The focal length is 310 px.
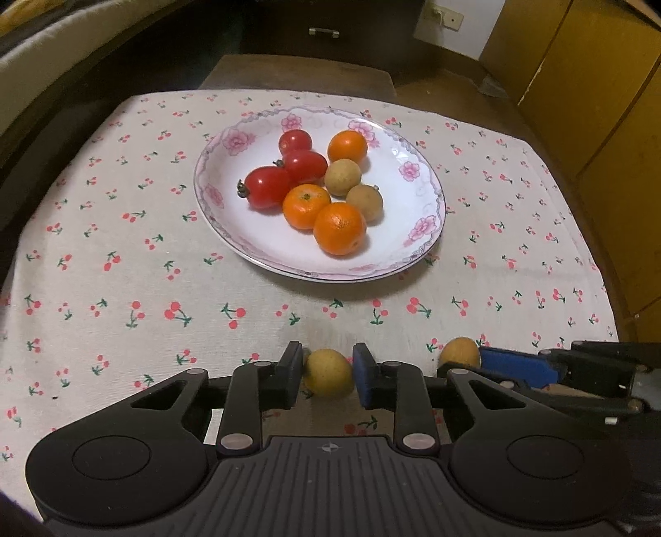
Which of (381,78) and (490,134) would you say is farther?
(381,78)

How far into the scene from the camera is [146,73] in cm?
33.1

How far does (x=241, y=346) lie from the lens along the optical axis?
0.175 metres

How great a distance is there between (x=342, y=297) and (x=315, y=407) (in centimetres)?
7.3

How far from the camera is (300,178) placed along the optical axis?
0.731ft

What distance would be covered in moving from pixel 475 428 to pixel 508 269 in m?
0.223

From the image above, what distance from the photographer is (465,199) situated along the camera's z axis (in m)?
0.274

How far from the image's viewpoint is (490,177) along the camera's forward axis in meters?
0.302

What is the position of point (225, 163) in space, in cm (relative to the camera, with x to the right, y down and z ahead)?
(-8.0, -9.0, 21.8)

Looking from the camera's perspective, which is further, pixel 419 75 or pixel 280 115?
pixel 419 75

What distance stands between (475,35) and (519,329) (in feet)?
4.712

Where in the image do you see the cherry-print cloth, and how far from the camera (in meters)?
(124,269), 0.180 meters

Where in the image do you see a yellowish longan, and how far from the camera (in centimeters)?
[329,372], 14.2 centimeters

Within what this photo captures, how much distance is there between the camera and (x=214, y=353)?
17.0 centimetres

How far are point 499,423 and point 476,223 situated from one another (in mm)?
237

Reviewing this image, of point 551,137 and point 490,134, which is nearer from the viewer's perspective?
point 490,134

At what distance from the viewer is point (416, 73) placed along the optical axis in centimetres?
102.4

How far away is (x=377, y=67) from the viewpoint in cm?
84.9

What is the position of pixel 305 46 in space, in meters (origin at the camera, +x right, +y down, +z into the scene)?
(-0.076, -0.740, 0.777)

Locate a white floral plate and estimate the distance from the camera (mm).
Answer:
(417, 231), 213 mm
